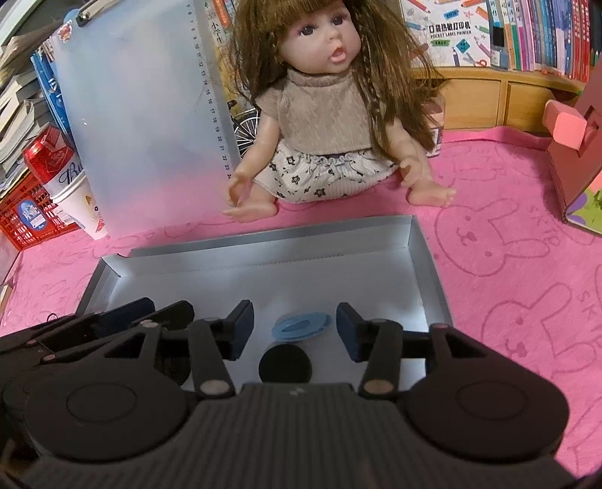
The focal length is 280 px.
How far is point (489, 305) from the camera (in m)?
0.161
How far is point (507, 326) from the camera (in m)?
0.146
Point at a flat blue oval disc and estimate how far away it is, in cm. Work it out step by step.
Pixel: (301, 326)
Edge pixels: (299, 313), (303, 340)
Size in the image = √((303 - 299)² + (340 - 313)²) = 27 px
Actual size ≈ 1.8 cm
Depth = focal length · actual size / size in the image = 280 · 1.8 / 27 = 18.7 cm
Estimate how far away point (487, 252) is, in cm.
18.8
